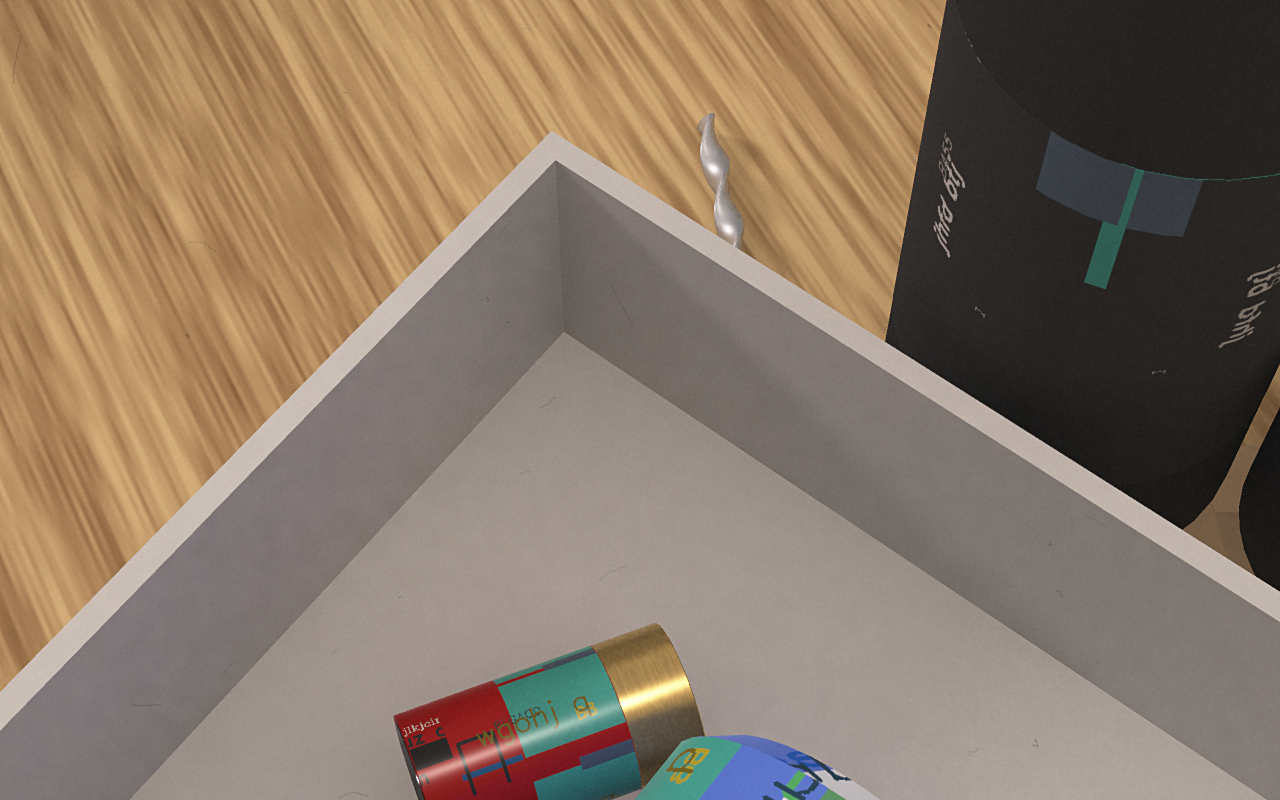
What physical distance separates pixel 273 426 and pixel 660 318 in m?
0.101

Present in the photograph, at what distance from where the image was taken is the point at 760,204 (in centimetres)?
59.3

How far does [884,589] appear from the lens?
535mm

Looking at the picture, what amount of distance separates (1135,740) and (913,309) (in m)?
0.110

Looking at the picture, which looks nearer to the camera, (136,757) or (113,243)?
(136,757)

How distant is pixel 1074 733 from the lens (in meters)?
0.517

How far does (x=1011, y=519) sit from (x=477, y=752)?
12.4cm

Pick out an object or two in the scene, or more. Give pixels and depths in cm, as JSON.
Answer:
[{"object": "battery", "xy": [556, 726], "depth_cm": 48.3}]

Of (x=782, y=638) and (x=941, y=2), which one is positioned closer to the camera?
(x=782, y=638)

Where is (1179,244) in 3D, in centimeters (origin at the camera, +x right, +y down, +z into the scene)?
(10.0, -2.9, 42.5)

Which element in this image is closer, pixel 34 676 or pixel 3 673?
pixel 34 676

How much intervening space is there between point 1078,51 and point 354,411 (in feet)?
0.594

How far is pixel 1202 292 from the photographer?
43.9 cm

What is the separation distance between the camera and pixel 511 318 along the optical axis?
21.16 inches

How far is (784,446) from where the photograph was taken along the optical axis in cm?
53.7

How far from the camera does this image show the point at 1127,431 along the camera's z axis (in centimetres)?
48.5

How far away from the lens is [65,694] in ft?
1.491

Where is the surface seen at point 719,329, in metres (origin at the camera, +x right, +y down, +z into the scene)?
(0.018, -0.016, 0.516)
